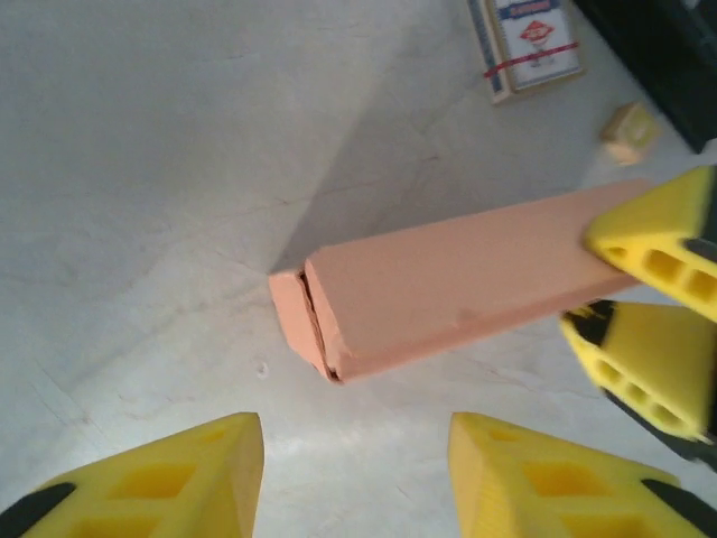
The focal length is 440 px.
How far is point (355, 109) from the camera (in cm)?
25.1
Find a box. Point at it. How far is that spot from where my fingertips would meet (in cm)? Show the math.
Where the fingertips would meet: pixel (355, 436), depth ≈ 9.3 cm
Box: pixel (529, 47), depth ≈ 26.1 cm
Forward = object depth - fingertip depth = 26.1 - 9.3 = 16.8 cm
Right of the fingertips ≈ 10.5 cm
Down from the fingertips ≈ -16.8 cm
Straight-line distance = sqrt(forward^2 + right^2 + down^2) = sqrt(16.8^2 + 10.5^2 + (-16.8)^2) = 26.0 cm
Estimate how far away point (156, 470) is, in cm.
7.0
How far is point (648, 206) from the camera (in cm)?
14.1
